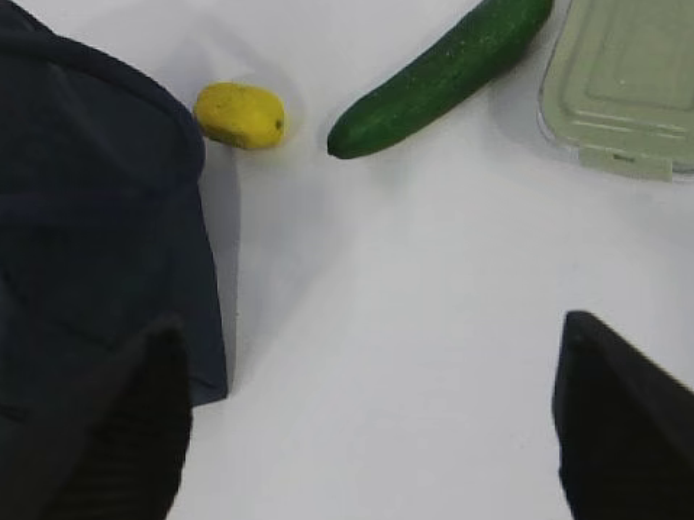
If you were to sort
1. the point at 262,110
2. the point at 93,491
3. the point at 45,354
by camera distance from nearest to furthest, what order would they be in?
1. the point at 93,491
2. the point at 45,354
3. the point at 262,110

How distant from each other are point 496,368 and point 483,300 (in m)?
0.040

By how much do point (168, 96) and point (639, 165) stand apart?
0.260m

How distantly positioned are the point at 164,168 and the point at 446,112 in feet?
0.610

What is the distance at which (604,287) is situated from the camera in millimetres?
389

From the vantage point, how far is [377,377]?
0.427 metres

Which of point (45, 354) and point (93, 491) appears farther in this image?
point (45, 354)

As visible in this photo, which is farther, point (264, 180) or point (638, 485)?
point (264, 180)

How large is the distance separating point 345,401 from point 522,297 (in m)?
0.121

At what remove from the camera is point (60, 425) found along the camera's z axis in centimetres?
8.7

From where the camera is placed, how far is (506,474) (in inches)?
14.96

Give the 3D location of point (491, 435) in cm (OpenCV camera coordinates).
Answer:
(7.8, 9.4, 38.9)

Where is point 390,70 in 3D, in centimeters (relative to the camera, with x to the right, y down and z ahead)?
(3.1, -13.6, 49.9)

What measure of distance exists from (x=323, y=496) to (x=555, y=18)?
0.333m

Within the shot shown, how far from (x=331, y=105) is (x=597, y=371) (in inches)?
17.06

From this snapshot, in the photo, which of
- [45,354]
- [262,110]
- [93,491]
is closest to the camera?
[93,491]

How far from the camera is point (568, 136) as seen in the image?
0.366 meters

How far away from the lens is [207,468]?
1.483ft

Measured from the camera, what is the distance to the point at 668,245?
0.382 meters

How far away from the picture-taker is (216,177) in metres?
0.529

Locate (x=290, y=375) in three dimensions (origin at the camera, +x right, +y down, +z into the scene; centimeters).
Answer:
(-3.5, 7.2, 45.0)

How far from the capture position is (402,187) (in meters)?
0.463

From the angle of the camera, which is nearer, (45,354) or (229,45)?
(45,354)
